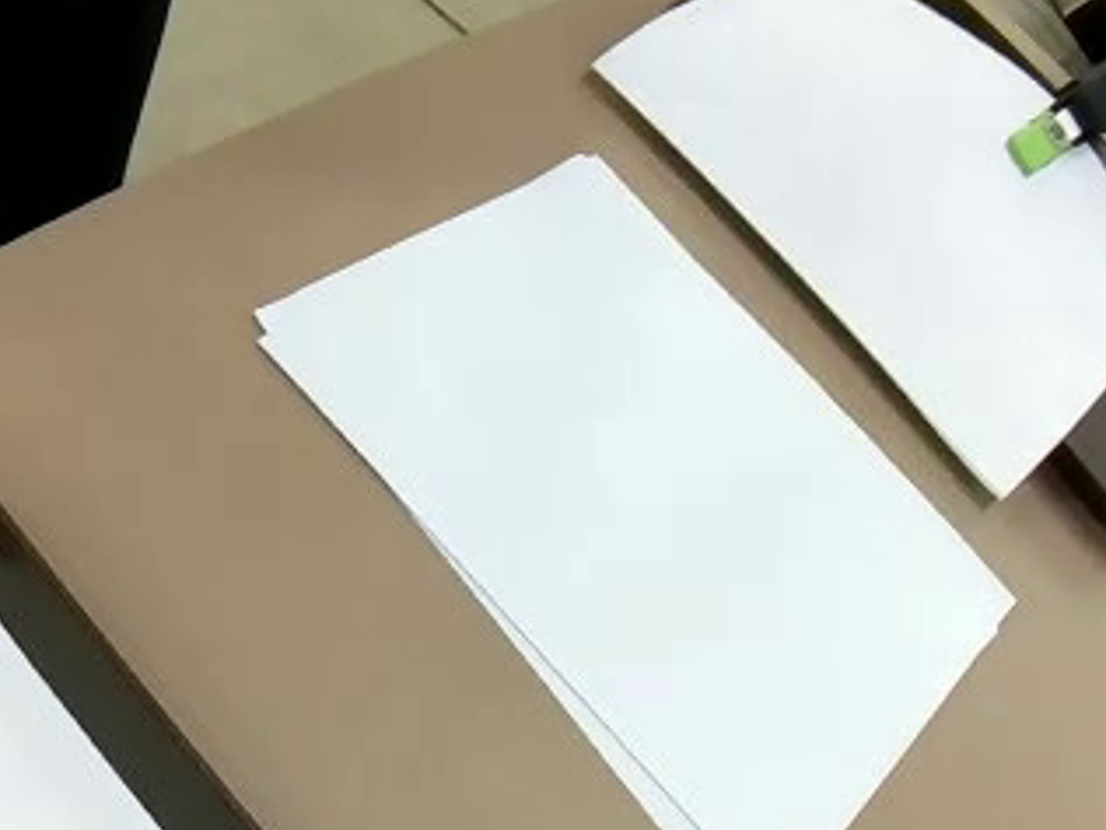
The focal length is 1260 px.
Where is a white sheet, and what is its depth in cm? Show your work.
Location: (715, 558)
Edges: (419, 234), (898, 759)
Size in pixels = sqrt((898 - 419)**2 + (759 - 234)**2) = 711 px
Actual size ~ 30.1 cm
Distance from the camera = focal length * actual size / size in pixels = 1260 * 30.1 / 711 = 53.3 cm
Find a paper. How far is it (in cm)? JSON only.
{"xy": [838, 110], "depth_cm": 61.3}
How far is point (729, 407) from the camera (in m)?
0.54
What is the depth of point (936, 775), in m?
0.50
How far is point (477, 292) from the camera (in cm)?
52.6
